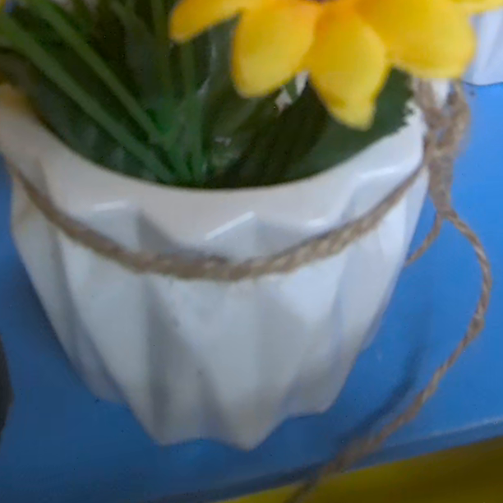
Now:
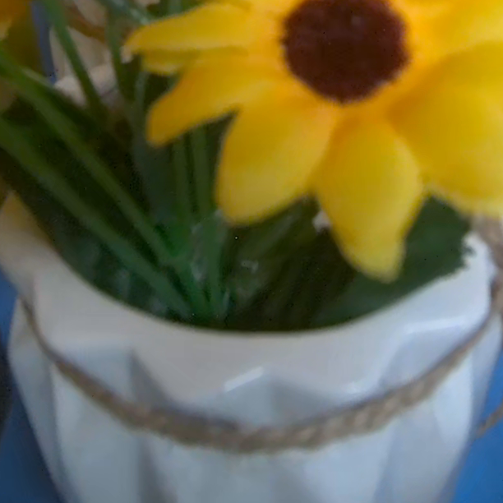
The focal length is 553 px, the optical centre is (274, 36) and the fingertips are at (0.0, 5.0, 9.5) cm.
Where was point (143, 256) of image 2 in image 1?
[135, 137]
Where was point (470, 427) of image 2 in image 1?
[405, 249]
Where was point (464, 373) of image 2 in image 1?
[401, 209]
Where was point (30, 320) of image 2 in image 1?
[36, 198]
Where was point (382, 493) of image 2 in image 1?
[338, 303]
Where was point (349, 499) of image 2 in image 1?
[313, 308]
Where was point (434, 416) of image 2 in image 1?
[378, 242]
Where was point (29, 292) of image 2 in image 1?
[37, 173]
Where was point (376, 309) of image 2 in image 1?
[335, 163]
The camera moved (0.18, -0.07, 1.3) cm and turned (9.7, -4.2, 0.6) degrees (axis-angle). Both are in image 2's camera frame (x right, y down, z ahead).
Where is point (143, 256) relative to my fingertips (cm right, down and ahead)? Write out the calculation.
Same point in image 1: (135, 137)
Lens distortion: small, but non-square pixels can throw off triangulation
Depth ≈ 8.2 cm
Right of the camera ≈ -1.9 cm
Down from the camera ≈ 3.1 cm
From the fingertips = (right, down, depth) - fingertips = (-1.9, 3.1, 8.2) - (0.0, 5.0, 9.5) = (-1.9, -1.9, -1.3) cm
Between the fingers? no
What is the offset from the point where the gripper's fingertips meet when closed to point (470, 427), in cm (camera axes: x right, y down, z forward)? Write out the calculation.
Same point in image 1: (405, 249)
Lens distortion: small, but non-square pixels can throw off triangulation
Depth ≈ 8.9 cm
Right of the camera ≈ 3.1 cm
Down from the camera ≈ 5.9 cm
From the fingertips = (right, down, depth) - fingertips = (3.1, 5.9, 8.9) - (0.0, 5.0, 9.5) = (3.1, 0.9, -0.6) cm
Between the fingers? maybe
